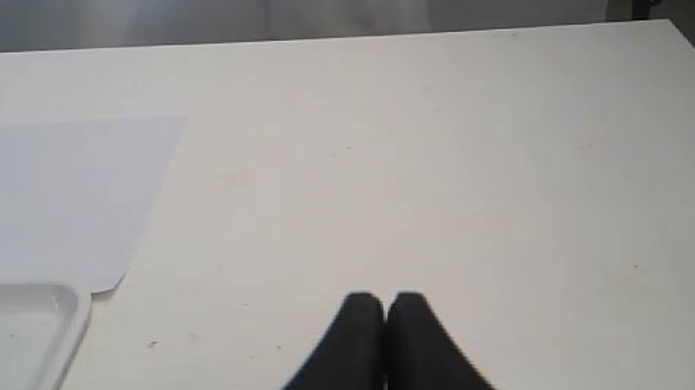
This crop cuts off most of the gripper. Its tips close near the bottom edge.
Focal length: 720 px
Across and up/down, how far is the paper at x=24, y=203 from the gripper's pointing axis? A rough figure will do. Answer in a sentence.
The in-plane displacement from the gripper axis to the paper at x=24, y=203 amounts to 23 centimetres left and 10 centimetres down.

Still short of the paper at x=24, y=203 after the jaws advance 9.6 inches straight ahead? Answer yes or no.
yes

